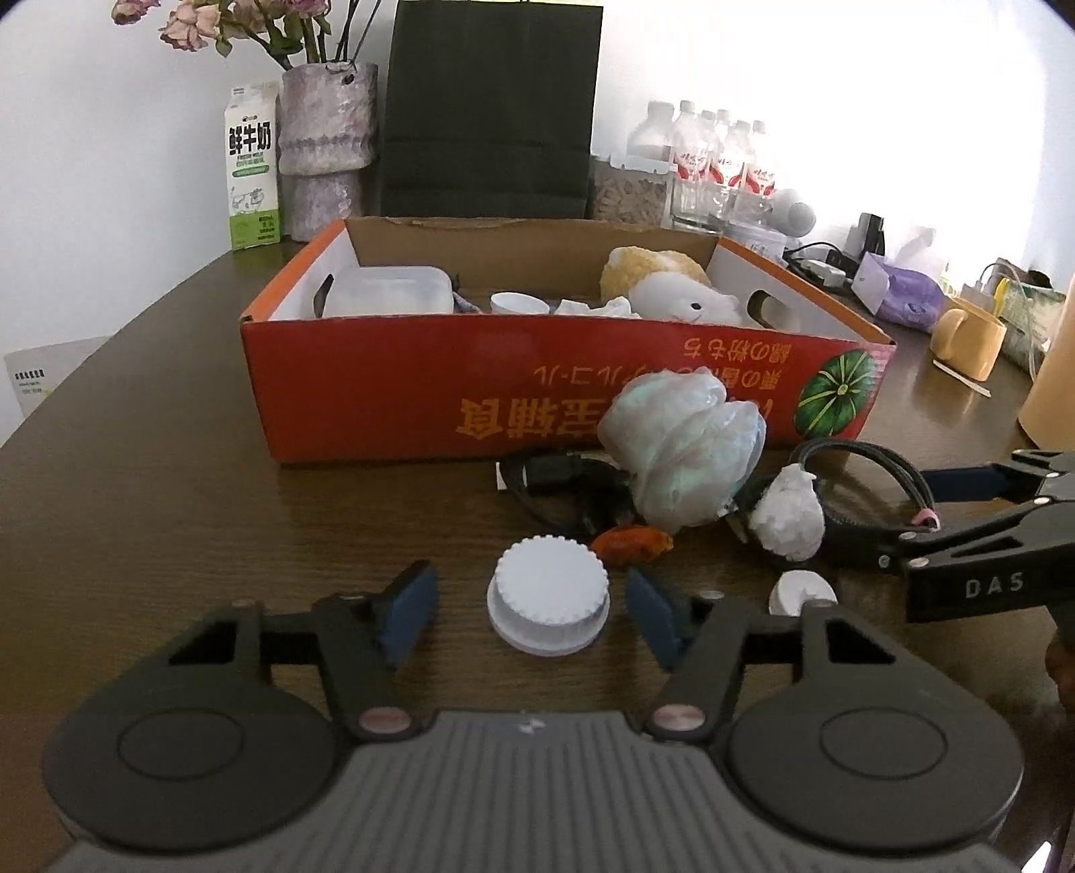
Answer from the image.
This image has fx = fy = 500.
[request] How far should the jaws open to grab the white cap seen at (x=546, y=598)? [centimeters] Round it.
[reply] 4
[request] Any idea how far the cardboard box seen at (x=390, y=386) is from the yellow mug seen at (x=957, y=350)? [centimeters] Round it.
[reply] 61
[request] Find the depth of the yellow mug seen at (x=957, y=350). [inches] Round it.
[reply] 17
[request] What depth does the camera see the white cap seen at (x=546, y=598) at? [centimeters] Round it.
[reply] 15
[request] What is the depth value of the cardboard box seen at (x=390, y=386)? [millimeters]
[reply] 192
